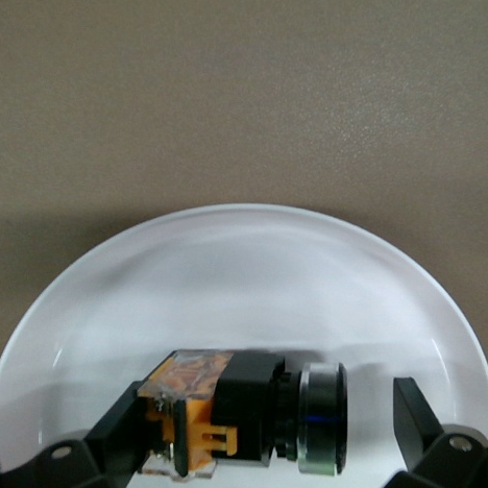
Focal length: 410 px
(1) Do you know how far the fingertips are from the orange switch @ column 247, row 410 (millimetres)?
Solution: 39 millimetres
